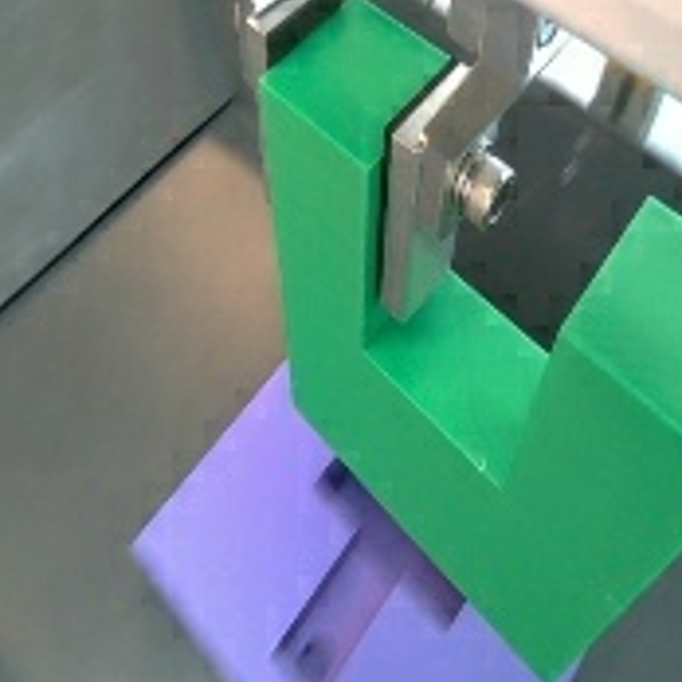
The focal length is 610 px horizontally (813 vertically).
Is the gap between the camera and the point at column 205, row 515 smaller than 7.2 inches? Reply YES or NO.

NO

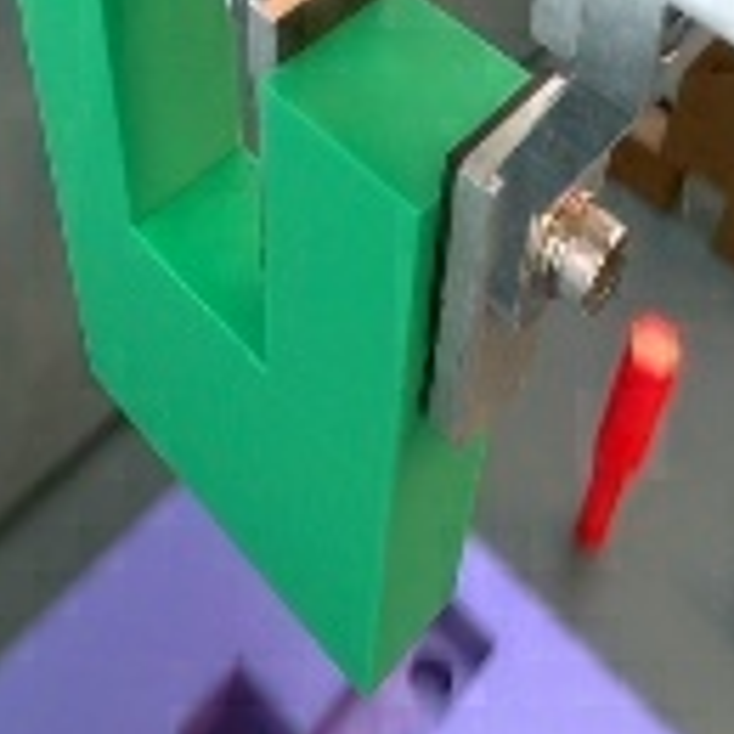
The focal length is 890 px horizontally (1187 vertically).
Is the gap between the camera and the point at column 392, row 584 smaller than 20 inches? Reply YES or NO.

YES

